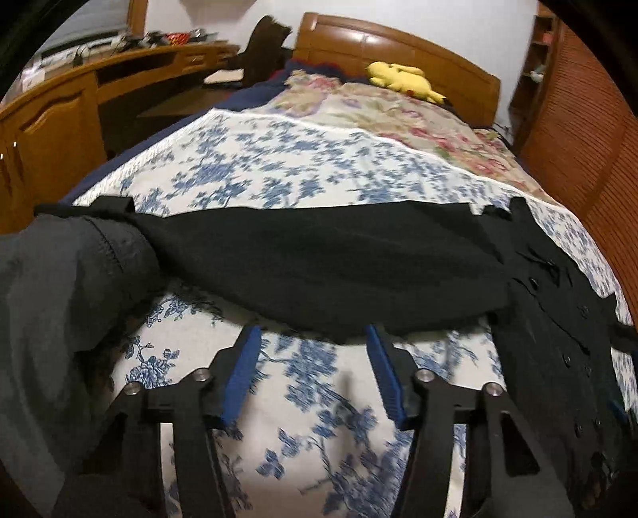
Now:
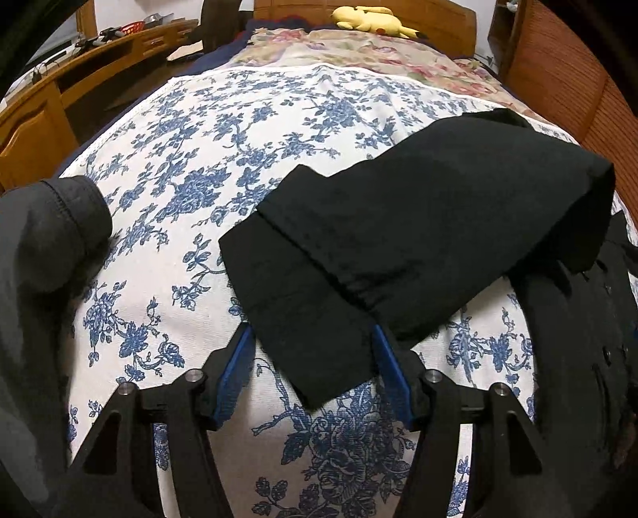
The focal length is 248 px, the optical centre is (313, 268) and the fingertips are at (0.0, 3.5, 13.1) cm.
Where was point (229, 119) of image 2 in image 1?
[277, 187]
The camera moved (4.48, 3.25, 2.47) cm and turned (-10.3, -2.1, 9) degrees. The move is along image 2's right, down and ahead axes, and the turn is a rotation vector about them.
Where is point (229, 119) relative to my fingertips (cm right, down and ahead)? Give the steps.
Match in image 1: (277, 187)
Lens distortion: too large to triangulate
Depth by eye ≈ 23.7 cm
Right of the camera ≈ -9.7 cm
Down from the camera ≈ -17.3 cm
From the fingertips = (right, down, depth) - fingertips = (-9.7, -17.3, 23.7) - (0.0, 3.5, 13.1) = (-9.7, -20.8, 10.6) cm
Between the fingers? no
